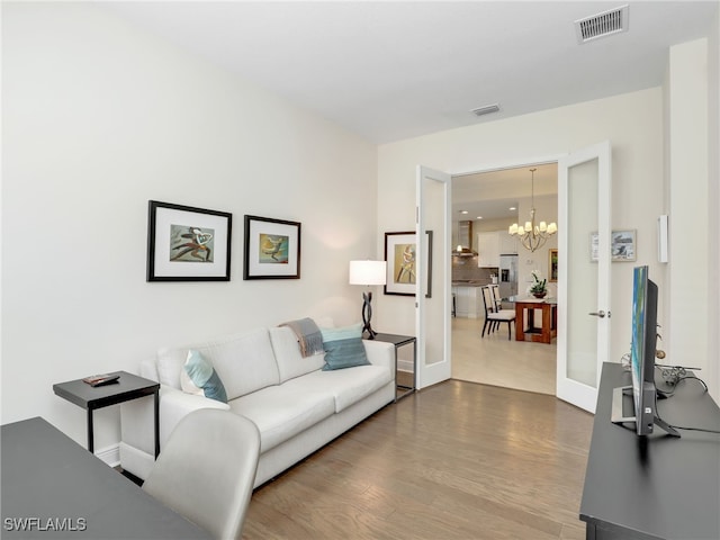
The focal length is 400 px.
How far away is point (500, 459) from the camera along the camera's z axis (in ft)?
9.10

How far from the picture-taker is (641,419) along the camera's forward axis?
1341 millimetres

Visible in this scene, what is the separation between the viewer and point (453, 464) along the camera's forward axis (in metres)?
2.72

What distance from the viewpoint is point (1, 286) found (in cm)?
213

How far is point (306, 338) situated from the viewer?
3.56 metres

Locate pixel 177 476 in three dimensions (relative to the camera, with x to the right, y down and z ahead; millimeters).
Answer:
(-552, 623, 1208)

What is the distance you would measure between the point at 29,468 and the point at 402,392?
11.5ft

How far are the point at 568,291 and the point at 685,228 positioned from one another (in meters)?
1.16

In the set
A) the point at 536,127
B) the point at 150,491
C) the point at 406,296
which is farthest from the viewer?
the point at 406,296

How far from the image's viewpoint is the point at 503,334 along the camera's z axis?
8.02 m

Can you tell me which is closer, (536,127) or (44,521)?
(44,521)

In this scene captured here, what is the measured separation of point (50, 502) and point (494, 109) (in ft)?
14.5

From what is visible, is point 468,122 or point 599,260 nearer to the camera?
point 599,260

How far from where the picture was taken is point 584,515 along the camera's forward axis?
926 millimetres

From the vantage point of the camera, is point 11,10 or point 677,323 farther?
point 677,323

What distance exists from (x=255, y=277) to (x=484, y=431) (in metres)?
2.34

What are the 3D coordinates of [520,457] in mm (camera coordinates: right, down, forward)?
(1123, 1312, 2803)

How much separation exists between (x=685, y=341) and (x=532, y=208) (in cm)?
509

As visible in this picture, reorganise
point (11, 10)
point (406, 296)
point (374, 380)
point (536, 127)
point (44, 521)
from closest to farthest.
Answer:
point (44, 521) → point (11, 10) → point (374, 380) → point (536, 127) → point (406, 296)

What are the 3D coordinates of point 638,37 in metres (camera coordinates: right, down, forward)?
(2.00, -1.67, 2.88)

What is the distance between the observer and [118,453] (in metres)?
2.63

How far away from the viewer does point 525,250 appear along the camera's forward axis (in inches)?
360

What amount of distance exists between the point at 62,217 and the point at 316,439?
2143mm
